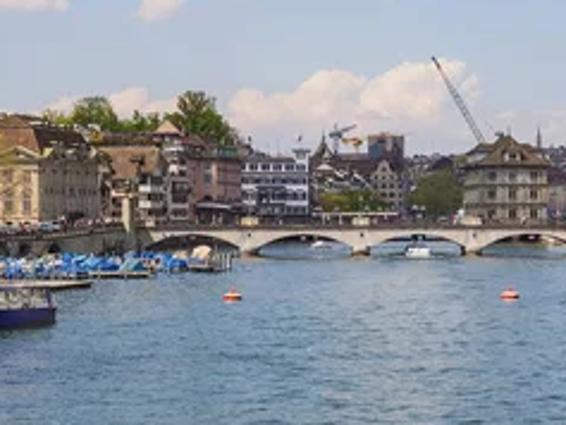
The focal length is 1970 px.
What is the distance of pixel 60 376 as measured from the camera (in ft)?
192

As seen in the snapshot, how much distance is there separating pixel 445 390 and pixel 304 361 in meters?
10.1

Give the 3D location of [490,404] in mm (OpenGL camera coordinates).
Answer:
(5462, -5045, -51839)

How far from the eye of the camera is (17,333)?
7700 centimetres

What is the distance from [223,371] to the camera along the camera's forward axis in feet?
201

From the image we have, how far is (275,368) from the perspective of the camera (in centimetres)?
6205

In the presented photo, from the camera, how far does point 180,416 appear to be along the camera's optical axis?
48970 mm

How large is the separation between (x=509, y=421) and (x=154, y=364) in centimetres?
1797

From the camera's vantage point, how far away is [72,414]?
48.7 meters

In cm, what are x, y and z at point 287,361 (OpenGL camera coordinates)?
(16, -487, -6461)

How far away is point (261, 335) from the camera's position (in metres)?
76.5

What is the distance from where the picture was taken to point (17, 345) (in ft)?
231

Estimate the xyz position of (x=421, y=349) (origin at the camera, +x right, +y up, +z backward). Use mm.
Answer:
(4872, -4819, -69309)

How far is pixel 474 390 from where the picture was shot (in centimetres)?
5541
